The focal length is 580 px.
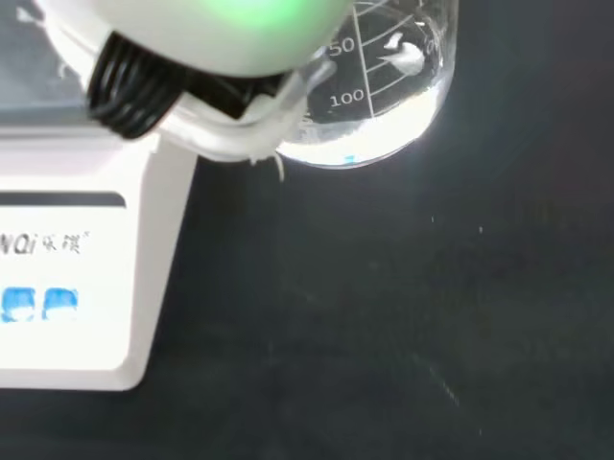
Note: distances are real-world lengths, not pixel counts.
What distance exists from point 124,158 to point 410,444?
15.3cm

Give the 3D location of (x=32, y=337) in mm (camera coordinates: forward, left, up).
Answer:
(213, 100, -39)

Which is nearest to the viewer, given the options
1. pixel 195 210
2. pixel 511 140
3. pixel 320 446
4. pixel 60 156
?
pixel 320 446

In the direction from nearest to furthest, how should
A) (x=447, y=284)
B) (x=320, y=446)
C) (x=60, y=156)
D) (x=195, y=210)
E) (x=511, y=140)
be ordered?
(x=320, y=446) < (x=60, y=156) < (x=447, y=284) < (x=195, y=210) < (x=511, y=140)

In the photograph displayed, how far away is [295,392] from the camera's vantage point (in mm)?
225

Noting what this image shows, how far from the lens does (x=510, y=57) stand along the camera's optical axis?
36.8 cm

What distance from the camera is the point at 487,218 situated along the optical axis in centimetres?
28.1

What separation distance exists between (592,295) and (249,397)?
150 millimetres

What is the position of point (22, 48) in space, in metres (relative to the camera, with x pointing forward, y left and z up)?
(0.256, 0.124, 0.079)

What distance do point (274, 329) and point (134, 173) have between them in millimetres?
84

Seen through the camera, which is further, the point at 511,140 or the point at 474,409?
the point at 511,140

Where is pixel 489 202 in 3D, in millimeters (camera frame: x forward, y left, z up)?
(288, -88, 14)

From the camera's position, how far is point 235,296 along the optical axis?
0.254 m

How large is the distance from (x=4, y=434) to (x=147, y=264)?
79 millimetres

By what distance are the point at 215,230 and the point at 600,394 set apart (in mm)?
175

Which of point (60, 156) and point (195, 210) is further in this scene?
point (195, 210)

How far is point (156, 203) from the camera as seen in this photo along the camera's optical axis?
0.790 ft

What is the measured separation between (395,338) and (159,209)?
0.111 m

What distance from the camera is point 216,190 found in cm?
29.7

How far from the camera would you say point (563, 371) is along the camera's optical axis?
229 mm

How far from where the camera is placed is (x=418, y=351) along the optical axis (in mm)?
235

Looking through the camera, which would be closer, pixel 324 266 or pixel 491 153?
pixel 324 266

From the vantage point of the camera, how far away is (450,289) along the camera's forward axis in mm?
254
